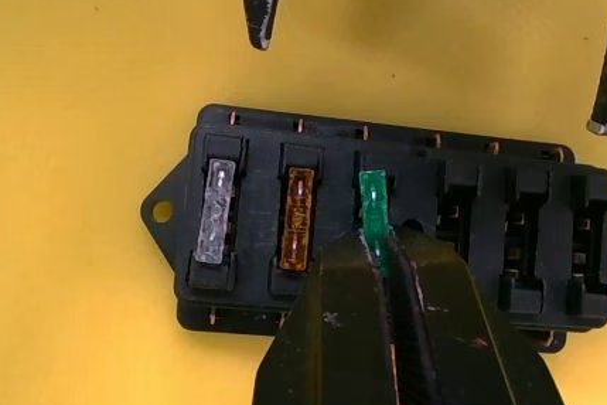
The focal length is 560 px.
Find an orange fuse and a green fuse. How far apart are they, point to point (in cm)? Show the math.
Orange fuse: at (297, 230), depth ≈ 11.3 cm
Green fuse: at (371, 211), depth ≈ 10.6 cm
Offset across the image ≈ 1.5 cm
Depth offset = 11.3 - 10.6 = 0.7 cm
Total distance = sqrt(offset across the image^2 + depth offset^2) = sqrt(1.5^2 + 0.7^2) = 1.7 cm
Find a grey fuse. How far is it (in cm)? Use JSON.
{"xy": [218, 214], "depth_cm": 10.9}
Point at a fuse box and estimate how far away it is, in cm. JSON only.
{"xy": [255, 217], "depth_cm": 11.3}
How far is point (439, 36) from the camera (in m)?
0.14
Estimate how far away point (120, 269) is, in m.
0.13
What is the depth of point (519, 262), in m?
0.12
